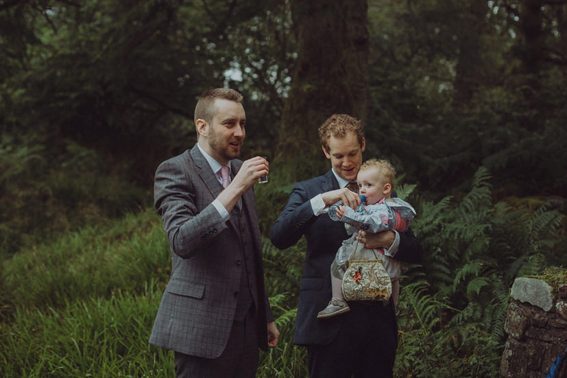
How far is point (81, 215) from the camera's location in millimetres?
10756

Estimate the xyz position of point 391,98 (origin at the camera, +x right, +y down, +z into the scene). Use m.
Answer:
(2.01, -1.69, 10.74)

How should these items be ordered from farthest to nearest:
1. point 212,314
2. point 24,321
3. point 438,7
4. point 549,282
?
point 438,7, point 24,321, point 549,282, point 212,314

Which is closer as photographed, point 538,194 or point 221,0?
point 538,194

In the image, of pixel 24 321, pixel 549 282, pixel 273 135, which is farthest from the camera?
pixel 273 135

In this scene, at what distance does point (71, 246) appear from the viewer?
8.59m

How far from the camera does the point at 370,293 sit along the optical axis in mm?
2986

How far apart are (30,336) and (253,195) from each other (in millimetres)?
3121

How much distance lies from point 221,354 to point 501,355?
2404mm

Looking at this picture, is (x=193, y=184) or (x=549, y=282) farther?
(x=549, y=282)

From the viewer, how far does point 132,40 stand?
923 cm

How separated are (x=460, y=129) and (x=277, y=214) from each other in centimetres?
438

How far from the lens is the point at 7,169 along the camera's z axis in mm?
12151

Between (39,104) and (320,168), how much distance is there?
697cm

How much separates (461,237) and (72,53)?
845 centimetres

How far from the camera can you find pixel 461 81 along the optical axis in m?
13.3

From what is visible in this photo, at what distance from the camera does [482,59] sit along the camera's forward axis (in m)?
14.2

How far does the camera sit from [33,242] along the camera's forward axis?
390 inches

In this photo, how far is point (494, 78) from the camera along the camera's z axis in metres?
13.9

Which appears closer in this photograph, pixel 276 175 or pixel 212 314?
pixel 212 314

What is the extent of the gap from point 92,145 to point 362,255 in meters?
11.2

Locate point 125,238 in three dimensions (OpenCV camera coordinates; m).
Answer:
(-2.37, 0.74, 8.68)

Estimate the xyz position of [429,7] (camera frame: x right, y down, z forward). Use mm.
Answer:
(3592, -4468, 14089)
